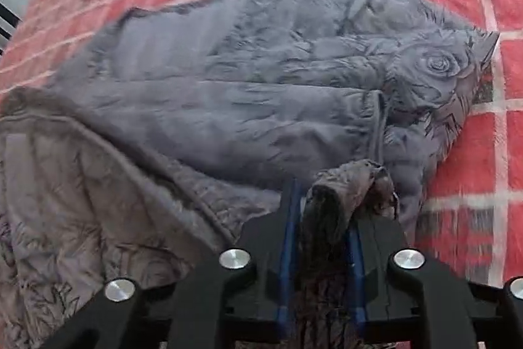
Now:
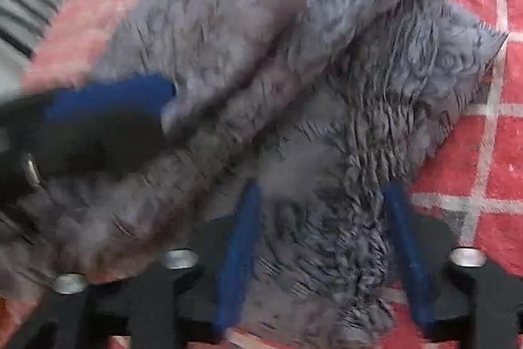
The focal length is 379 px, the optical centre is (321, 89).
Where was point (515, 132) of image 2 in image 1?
out of view
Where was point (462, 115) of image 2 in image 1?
[469, 115]
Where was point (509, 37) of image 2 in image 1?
[500, 36]
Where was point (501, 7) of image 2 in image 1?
[488, 8]
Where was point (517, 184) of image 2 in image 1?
out of view
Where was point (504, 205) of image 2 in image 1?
out of view
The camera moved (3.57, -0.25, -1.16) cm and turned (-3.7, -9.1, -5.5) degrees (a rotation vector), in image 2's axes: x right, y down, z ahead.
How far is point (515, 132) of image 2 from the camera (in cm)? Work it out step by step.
Same point in image 1: out of view, so can't triangulate
Depth ≈ 17.6 cm
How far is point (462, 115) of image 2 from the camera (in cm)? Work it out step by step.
Same point in image 1: (469, 115)
Lens distortion: too large to triangulate
Depth ≈ 19.3 cm
